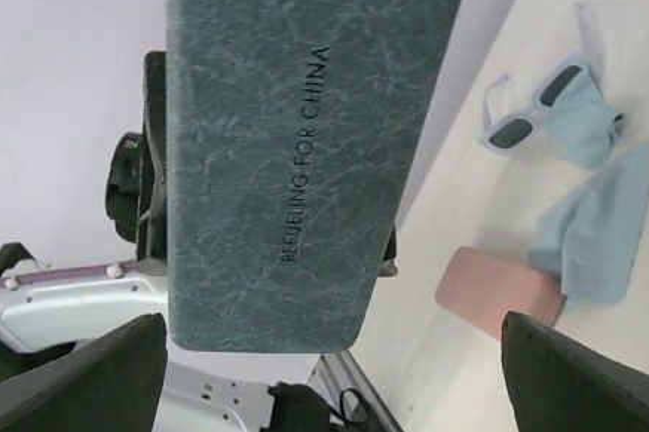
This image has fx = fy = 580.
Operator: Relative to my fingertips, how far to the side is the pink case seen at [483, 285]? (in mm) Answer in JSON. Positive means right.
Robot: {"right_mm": 149}
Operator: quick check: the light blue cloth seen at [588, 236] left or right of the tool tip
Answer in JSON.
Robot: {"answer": "right"}
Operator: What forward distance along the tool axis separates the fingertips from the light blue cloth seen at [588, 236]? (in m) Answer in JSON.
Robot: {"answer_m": 0.228}
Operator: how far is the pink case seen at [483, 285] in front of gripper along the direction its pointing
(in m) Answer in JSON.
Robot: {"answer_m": 0.239}
